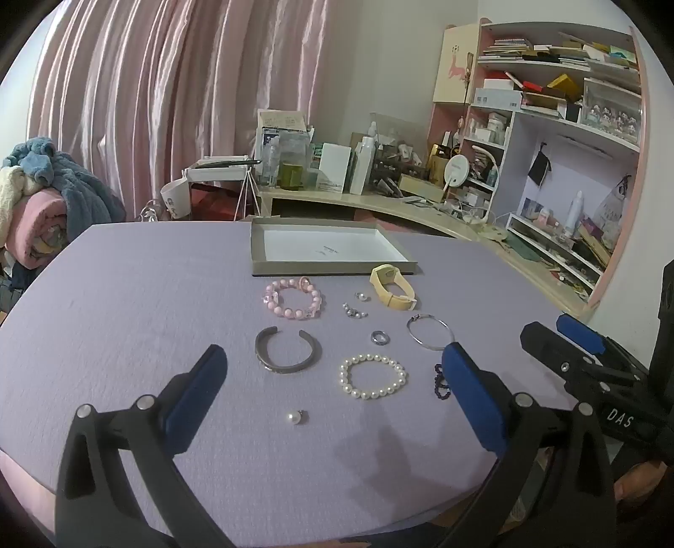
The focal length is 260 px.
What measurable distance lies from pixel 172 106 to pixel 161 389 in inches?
44.78

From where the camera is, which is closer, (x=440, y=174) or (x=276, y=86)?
(x=276, y=86)

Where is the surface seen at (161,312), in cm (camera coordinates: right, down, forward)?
(-22.7, 4.9, 27.9)

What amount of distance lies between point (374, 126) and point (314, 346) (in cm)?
121.1

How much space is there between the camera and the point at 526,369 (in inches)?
11.61

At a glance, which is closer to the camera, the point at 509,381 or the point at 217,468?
the point at 217,468

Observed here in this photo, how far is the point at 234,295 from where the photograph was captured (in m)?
0.341

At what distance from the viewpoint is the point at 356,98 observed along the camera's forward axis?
1.072 meters

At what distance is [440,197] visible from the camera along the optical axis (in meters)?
1.133

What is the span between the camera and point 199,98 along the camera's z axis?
832 millimetres

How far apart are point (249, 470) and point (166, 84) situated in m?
1.237

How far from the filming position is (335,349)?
0.291 metres

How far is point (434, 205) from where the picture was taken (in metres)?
1.096

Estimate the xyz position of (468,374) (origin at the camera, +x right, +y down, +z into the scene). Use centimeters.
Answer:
(5.0, 3.8, 8.5)

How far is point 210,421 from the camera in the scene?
18.4 centimetres

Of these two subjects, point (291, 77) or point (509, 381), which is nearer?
point (509, 381)

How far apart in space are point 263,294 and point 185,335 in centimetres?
12.7
